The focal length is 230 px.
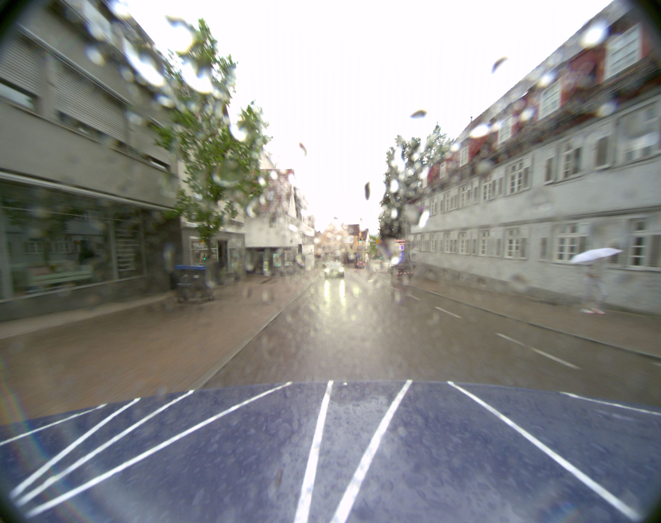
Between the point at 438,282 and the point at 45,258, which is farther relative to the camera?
the point at 438,282

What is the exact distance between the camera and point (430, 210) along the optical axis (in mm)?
19154

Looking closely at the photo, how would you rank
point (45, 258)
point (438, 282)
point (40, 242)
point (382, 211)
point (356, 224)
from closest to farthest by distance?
1. point (40, 242)
2. point (45, 258)
3. point (438, 282)
4. point (382, 211)
5. point (356, 224)

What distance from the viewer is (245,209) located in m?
9.18

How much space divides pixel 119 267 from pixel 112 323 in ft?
13.2

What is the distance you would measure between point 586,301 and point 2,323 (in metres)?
14.8

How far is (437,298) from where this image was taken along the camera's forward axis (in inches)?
413

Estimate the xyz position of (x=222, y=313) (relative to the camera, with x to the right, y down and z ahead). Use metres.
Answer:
(-3.46, 1.55, 7.36)

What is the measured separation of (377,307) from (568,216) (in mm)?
7295

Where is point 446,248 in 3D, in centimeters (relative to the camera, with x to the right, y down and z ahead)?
(836, -110, 1685)

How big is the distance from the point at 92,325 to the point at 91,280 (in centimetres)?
284

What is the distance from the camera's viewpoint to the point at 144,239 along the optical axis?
31.0 ft

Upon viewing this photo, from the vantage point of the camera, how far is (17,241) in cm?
605

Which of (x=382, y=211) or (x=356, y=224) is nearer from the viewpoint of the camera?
(x=382, y=211)

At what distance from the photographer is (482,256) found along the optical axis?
42.0 feet

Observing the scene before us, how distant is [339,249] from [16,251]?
219 ft

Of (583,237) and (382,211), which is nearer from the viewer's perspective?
(583,237)

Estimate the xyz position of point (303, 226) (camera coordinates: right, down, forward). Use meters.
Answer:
(-3.73, -5.01, 30.97)

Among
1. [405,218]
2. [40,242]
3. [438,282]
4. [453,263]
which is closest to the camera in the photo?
[40,242]

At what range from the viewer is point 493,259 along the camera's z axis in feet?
38.7

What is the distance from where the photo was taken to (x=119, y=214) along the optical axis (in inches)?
344

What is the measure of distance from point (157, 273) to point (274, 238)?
37.2 ft

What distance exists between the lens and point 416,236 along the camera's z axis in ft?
74.9
